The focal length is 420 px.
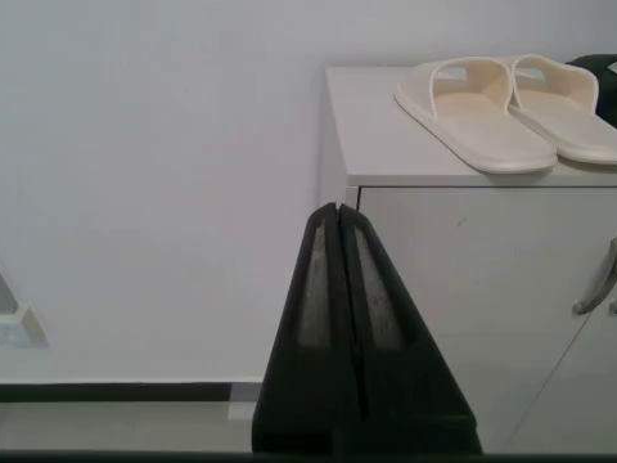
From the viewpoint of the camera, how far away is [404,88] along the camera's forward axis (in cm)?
35.8

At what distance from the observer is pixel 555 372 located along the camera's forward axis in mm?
417

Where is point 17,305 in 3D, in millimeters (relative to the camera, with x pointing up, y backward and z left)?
(-119, -658, 468)

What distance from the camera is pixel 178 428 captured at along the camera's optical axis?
0.790 meters

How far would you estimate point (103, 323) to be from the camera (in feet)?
2.280

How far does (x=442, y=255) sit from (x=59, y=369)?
0.765 m

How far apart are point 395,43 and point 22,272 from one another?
2.009 ft

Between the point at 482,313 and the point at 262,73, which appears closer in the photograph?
the point at 482,313

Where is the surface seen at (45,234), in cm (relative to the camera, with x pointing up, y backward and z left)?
(-0.4, -58.2, 37.2)

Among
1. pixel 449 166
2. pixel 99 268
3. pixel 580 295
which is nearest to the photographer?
pixel 449 166

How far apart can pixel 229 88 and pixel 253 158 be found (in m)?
0.091

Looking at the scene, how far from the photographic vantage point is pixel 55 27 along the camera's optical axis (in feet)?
1.417

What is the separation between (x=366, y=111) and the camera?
0.348m

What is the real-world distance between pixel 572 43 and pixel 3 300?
2.824 feet

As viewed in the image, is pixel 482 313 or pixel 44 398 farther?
pixel 44 398

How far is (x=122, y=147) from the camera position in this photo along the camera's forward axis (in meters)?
0.512

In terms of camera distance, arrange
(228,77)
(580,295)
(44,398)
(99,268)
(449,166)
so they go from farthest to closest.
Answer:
1. (44,398)
2. (99,268)
3. (228,77)
4. (580,295)
5. (449,166)

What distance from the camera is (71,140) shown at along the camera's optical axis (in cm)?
50.3

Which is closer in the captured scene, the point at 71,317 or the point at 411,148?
the point at 411,148

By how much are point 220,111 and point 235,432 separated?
0.608 metres

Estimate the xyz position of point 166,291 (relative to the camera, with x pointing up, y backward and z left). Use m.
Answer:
(-0.094, -0.657, 0.225)

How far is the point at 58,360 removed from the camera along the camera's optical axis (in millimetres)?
750

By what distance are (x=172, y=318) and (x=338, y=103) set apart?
49.0 centimetres
